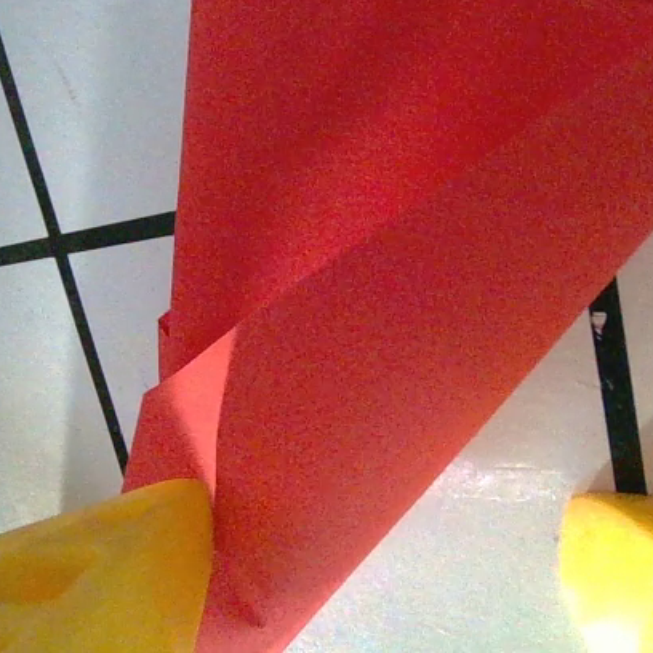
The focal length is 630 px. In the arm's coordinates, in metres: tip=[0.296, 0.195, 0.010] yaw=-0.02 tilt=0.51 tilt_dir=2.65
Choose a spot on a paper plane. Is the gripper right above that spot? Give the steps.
Paper plane: at (399, 253)
Spot straight below the gripper: (396, 508)
Offset right in the image ≈ 0.003 m
Offset up in the image ≈ 0.040 m
Image right, in the arm's axes = (cos(yaw), sin(yaw)) = (cos(-0.02), sin(-0.02)) = (1.000, -0.020)
Image up, in the arm's axes = (-sin(yaw), cos(yaw)) = (0.020, 1.000)
Move = offset right × image right + offset up × image up = 0.003 × (1.000, -0.020) + 0.040 × (0.020, 1.000) = (0.004, 0.040) m
Goal = tip + move = (0.296, 0.195) + (0.004, 0.040) = (0.300, 0.235) m
Distance to move = √(0.004² + 0.040²) = 0.040 m
Lined up (within 0.02 m)? 0.040 ≥ 0.02, so no
